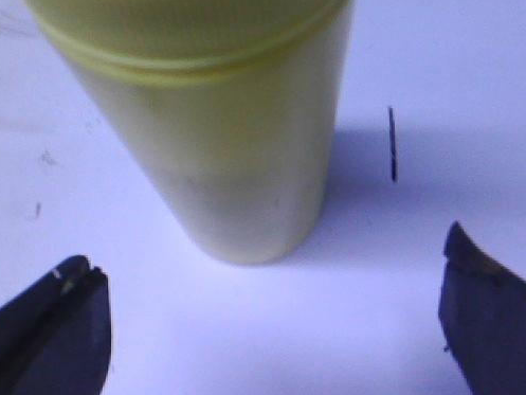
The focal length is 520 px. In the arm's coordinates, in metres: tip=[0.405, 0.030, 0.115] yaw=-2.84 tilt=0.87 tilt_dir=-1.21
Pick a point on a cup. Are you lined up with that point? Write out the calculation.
Cup: pixel (198, 18)
Spot straight below the gripper: (290, 351)
Offset right in the image ≈ -0.006 m
Offset up in the image ≈ 0.025 m
Image right, in the arm's axes = (cos(yaw), sin(yaw)) = (cos(-2.84), sin(-2.84)) = (-0.955, -0.297)
Image up, in the arm's axes = (-sin(yaw), cos(yaw)) = (0.297, -0.955)
Move = offset right · image right + offset up · image up = -0.006 · (-0.955, -0.297) + 0.025 · (0.297, -0.955) = (0.013, -0.022) m
Goal = tip + move = (0.405, 0.030) + (0.013, -0.022) = (0.418, 0.008) m
Length of the move = √(0.013² + (-0.022)²) = 0.026 m
Lined up (within 0.02 m)? 0.026 ≥ 0.02, so no
